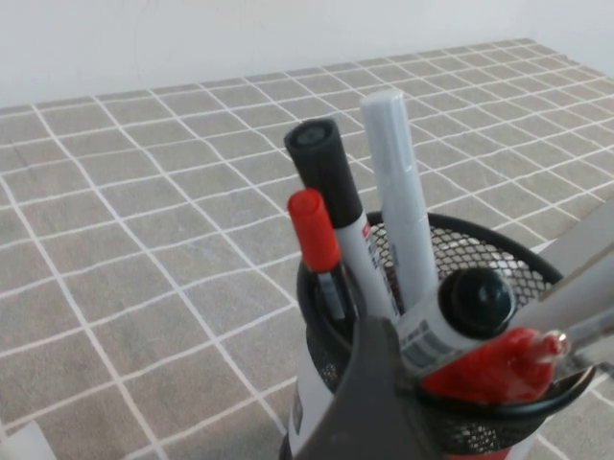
How far is pixel x=37, y=293 from me, looking through this camera?
(A) 29 cm (B) 50 cm
(A)
Find the distance between the black-capped marker at pixel x=475, y=302 and the camera.
(A) 11 cm (B) 4 cm (C) 6 cm (D) 20 cm
(A)
Is pixel x=502, y=78 further back in the scene than the leaning red marker at pixel x=484, y=368?
(A) No (B) Yes
(B)
From the camera's point of view, is pixel x=212, y=288 more than 68 cm away?
(A) No (B) Yes
(A)
How far away from the viewer does pixel x=302, y=62 sit?
(A) 36 cm (B) 61 cm
(B)
What depth does the camera see pixel x=55, y=298 at?
(A) 10 cm (B) 21 cm (C) 15 cm (D) 29 cm
(D)
Need depth of pixel x=478, y=183 from the camera.
(A) 10 cm (B) 21 cm (C) 45 cm
(C)
camera to pixel x=197, y=425 distance pls
(A) 7 cm (B) 16 cm (C) 10 cm (D) 24 cm
(D)
